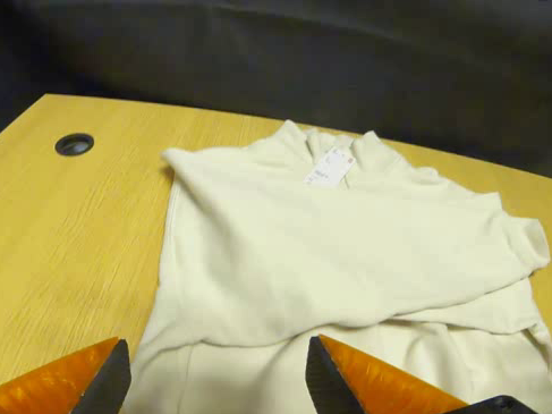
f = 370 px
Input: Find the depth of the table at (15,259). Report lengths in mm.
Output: Approximately 277mm.
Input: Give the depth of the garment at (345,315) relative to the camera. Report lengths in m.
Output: 0.287m, roughly.
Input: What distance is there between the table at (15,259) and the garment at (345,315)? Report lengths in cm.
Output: Straight line: 30.8cm.
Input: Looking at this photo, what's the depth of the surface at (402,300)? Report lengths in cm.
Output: Roughly 31.0cm from the viewpoint.
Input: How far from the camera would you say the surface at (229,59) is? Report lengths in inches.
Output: Roughly 18.6in from the viewpoint.
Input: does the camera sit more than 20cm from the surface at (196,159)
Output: Yes
